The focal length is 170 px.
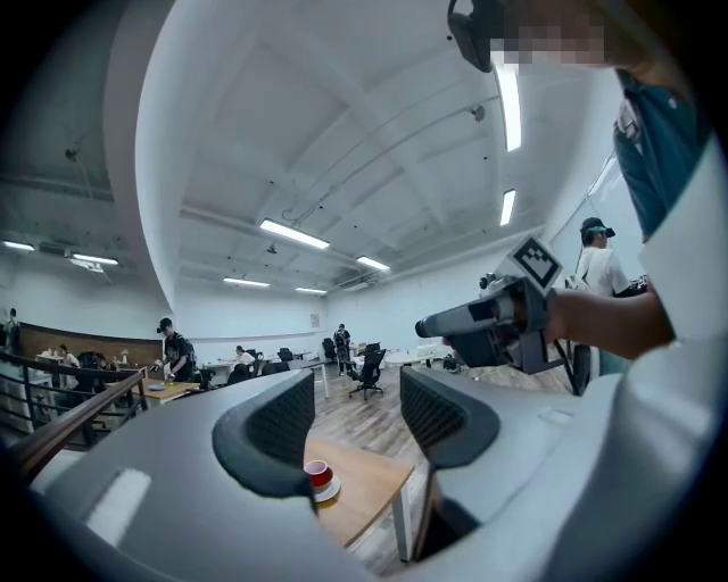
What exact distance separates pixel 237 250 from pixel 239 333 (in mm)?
3004

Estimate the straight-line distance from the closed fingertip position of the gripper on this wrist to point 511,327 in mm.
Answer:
173

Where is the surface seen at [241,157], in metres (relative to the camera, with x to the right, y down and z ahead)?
(-1.759, -1.942, 1.848)

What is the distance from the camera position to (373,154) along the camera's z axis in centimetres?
238.2

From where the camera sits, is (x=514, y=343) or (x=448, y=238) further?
(x=448, y=238)

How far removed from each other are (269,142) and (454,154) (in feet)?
10.198

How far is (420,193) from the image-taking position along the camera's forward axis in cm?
342.4

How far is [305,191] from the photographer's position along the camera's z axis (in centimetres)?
278.7

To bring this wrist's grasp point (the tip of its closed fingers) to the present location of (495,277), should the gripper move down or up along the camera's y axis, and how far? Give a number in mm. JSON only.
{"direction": "up", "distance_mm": 68}

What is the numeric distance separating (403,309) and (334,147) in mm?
5086

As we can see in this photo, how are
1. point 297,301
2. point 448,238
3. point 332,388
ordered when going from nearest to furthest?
point 332,388 → point 448,238 → point 297,301

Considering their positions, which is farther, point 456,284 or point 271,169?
point 456,284

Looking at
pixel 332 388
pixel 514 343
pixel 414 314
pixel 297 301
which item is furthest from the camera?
pixel 297 301

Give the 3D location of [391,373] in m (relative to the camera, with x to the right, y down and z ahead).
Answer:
(0.903, 2.511, 4.767)

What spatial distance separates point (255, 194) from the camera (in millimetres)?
2586

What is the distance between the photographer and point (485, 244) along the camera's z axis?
13.957 ft

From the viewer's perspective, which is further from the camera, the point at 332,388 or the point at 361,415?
the point at 332,388

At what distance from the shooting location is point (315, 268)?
6.019 metres

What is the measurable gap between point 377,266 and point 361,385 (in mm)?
3072

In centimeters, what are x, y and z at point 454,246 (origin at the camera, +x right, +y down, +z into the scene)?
(286.2, -132.9, 484.3)

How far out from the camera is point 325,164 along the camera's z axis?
2399mm

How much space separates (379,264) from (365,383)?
9.644 ft

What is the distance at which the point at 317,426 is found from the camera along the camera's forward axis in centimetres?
213.2

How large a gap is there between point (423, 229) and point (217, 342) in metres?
7.464

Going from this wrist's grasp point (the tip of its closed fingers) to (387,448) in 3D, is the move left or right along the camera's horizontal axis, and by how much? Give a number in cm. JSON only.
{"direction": "right", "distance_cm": 27.7}

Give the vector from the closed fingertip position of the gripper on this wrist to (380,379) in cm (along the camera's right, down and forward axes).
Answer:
(51.3, 241.6, 426.6)

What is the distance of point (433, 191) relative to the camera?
3.384 m
